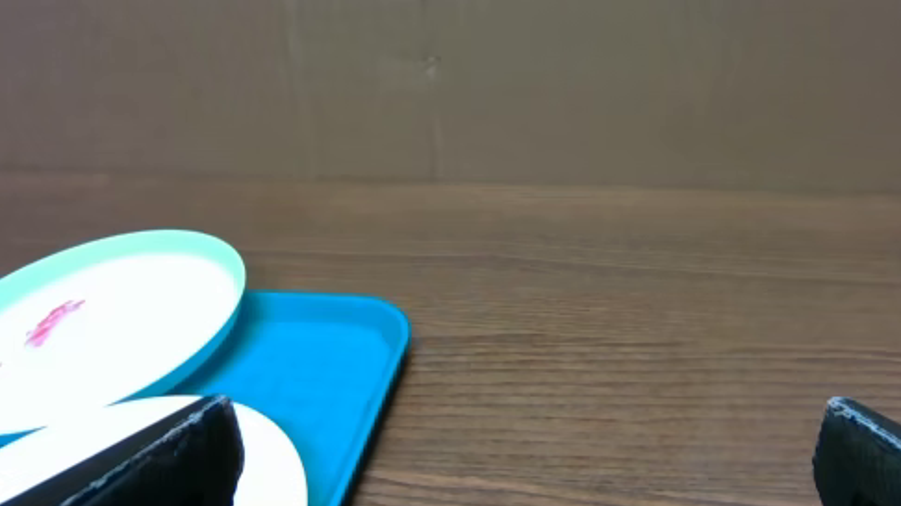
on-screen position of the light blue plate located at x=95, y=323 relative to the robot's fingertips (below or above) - above
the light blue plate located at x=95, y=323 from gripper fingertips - 42.5 cm
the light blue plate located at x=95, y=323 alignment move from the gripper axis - left 29.2 cm / down 16.6 cm
